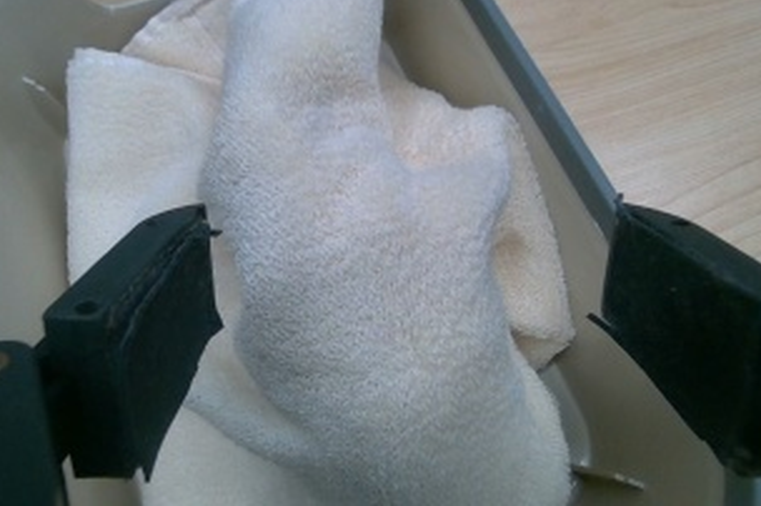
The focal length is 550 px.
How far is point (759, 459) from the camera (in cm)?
6.9
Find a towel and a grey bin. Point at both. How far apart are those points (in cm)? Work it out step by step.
Towel: at (369, 399), depth ≈ 11.9 cm
Grey bin: at (3, 23), depth ≈ 21.2 cm
Offset in the image plane ≈ 18.1 cm
Depth offset = 21.2 − 11.9 = 9.3 cm
Distance = √(offset in the image plane² + depth offset²) = √(18.1² + 9.3²) = 20.3 cm
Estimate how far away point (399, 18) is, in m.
0.252
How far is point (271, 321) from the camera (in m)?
0.123
